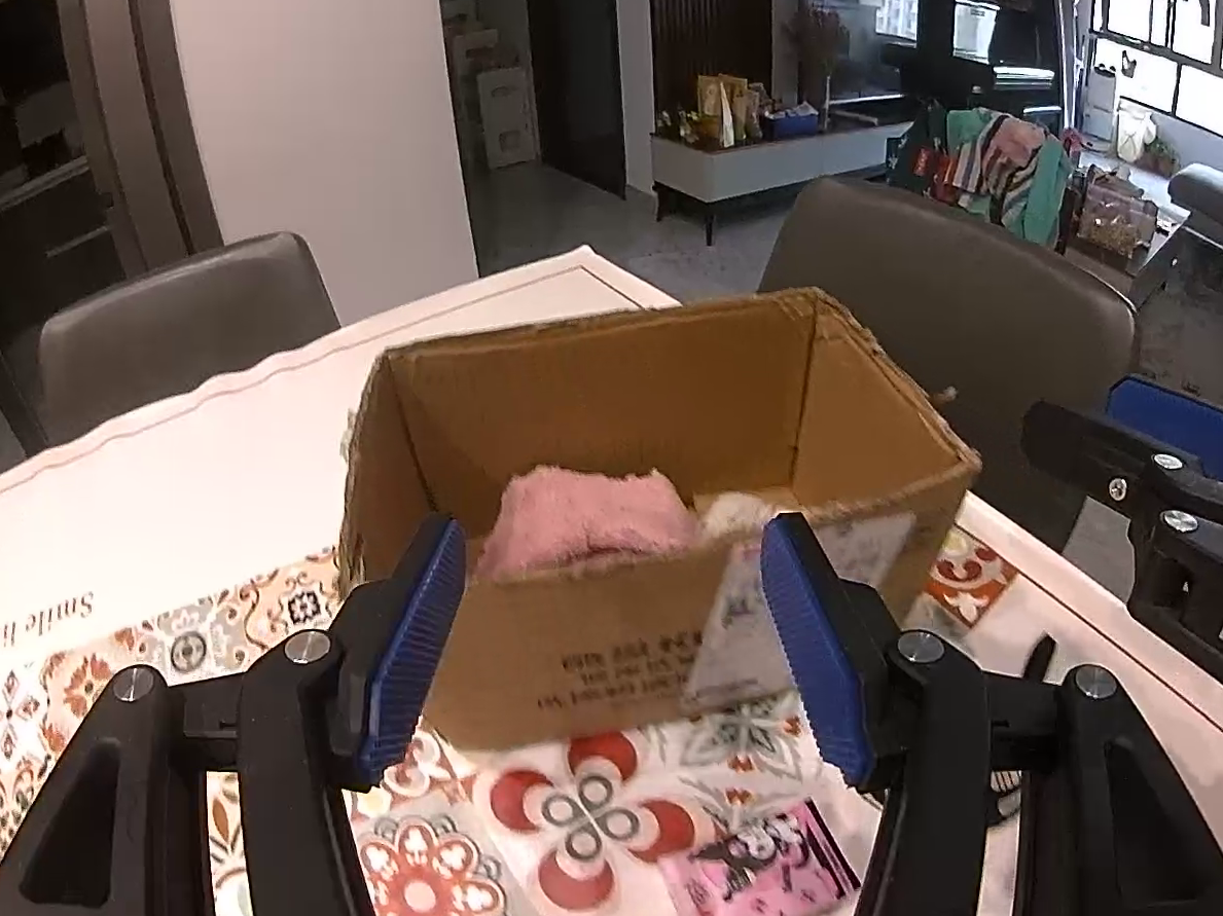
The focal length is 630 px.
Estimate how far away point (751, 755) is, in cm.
25.9
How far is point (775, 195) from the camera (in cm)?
256.3
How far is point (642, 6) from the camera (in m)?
2.299
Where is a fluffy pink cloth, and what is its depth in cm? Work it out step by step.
Position in the image: (585, 515)
Opposite edges: (496, 525), (679, 497)
Size in the image = √((679 - 496)² + (525 - 497)²) = 185 px
Physical size ≈ 9.6 cm
Distance from the camera = focal length · physical size / size in the image = 630 · 9.6 / 185 = 32.7 cm
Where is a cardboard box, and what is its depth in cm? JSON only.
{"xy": [569, 652], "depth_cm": 21.3}
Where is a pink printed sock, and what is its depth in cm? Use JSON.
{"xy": [760, 875], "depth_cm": 18.6}
